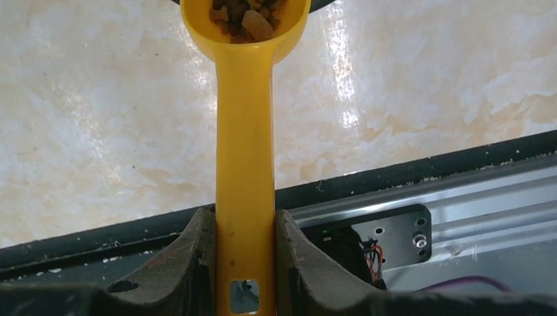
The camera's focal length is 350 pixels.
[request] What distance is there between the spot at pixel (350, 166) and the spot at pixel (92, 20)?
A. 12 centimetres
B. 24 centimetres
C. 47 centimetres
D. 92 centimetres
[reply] B
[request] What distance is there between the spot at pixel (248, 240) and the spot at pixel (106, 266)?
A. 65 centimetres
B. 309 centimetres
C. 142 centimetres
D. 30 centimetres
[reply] D
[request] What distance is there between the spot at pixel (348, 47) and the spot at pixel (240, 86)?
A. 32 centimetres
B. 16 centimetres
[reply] B
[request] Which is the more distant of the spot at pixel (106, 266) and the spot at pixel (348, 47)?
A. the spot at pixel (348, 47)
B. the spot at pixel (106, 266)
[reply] B
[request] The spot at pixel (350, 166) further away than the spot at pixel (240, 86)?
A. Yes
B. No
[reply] A
